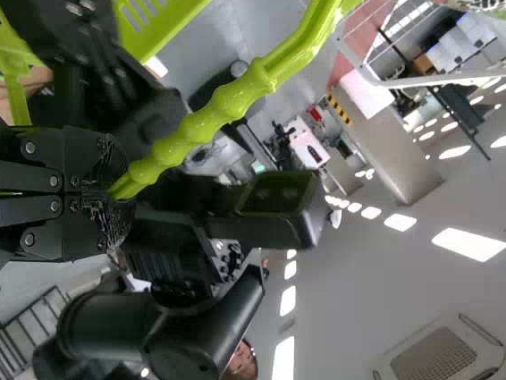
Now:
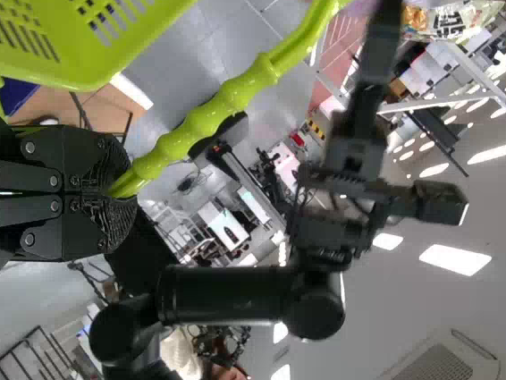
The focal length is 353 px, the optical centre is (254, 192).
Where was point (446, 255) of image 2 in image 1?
[461, 239]
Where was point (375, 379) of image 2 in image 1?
[377, 357]
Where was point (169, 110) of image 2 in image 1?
[183, 81]
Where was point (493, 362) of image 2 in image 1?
[498, 348]
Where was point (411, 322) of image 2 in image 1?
[418, 304]
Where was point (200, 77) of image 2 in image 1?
[217, 45]
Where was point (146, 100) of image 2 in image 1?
[160, 67]
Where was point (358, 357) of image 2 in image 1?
[362, 334]
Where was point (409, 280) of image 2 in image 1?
[419, 262]
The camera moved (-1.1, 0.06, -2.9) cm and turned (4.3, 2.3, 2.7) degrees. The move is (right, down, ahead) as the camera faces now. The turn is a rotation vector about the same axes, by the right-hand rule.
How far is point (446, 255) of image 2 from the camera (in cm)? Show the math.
Same point in image 1: (461, 239)
Lens distortion: small
With the camera's turn undone = (461, 239) rotated by (-4.3, -2.3, -2.7) degrees = (447, 255)
Shift in x = 447 - 446 = 1 px, too small to triangulate
Estimated depth ≈ 398.0 cm
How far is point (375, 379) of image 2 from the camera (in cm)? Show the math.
Same point in image 1: (377, 357)
Lens distortion: small
With the camera's turn undone = (377, 357) rotated by (-4.3, -2.3, -2.7) degrees = (374, 382)
Shift in y = 382 - 379 = 3 px, too small to triangulate
Estimated depth ≈ 294.1 cm
